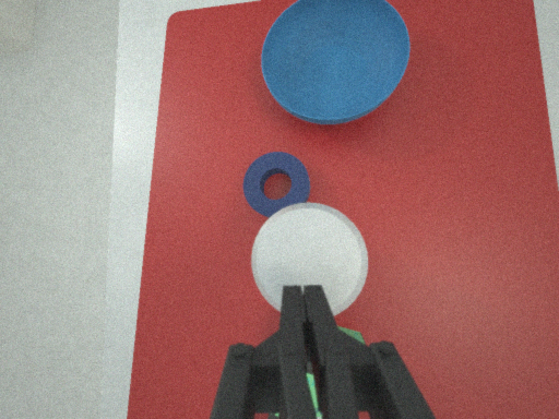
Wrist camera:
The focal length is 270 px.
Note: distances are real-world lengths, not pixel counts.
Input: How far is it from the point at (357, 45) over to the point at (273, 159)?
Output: 0.155 m
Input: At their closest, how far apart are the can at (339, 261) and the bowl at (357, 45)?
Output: 0.090 m
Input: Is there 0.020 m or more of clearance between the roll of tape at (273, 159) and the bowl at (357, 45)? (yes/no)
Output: yes
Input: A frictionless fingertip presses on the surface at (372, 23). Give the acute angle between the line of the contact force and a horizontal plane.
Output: 38°
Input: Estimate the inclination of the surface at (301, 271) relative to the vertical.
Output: 90°
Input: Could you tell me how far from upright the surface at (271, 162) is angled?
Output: 89°
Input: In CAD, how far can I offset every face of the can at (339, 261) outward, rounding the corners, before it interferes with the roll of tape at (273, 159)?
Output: 0.014 m
